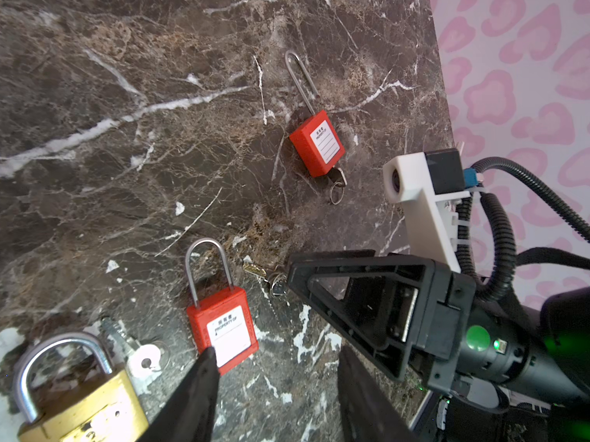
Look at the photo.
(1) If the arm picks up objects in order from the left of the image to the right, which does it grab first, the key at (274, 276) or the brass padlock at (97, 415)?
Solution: the brass padlock
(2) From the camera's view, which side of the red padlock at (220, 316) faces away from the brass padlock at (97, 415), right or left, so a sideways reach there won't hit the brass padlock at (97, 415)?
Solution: right
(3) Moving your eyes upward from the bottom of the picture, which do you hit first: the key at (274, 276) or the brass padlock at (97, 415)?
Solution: the brass padlock
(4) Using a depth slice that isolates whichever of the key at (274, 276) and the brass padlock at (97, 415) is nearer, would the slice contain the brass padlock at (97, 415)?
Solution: yes
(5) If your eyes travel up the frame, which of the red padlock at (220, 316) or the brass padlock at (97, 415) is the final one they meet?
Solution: the red padlock
